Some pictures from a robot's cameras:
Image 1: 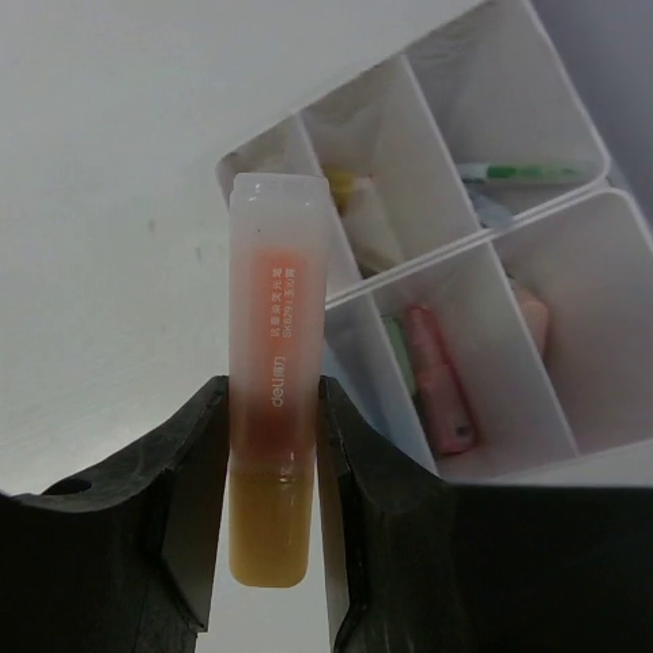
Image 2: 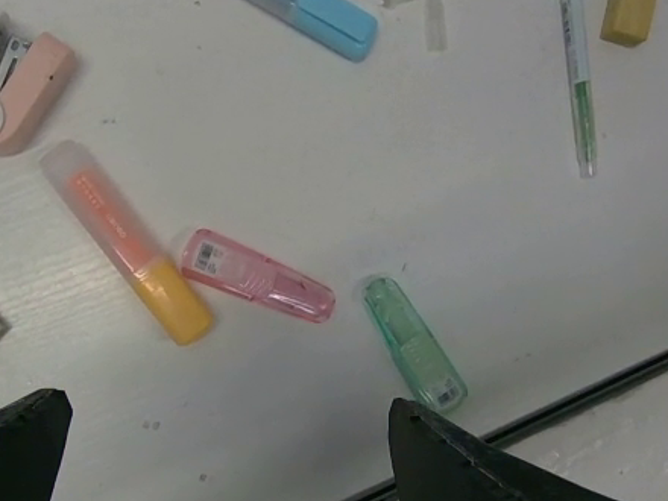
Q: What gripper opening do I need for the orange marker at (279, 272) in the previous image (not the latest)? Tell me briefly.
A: About 2.2 cm.
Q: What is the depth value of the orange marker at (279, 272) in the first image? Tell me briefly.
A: About 12.7 cm.
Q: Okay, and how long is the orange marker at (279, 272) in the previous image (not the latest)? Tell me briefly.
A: It's about 11.0 cm long.
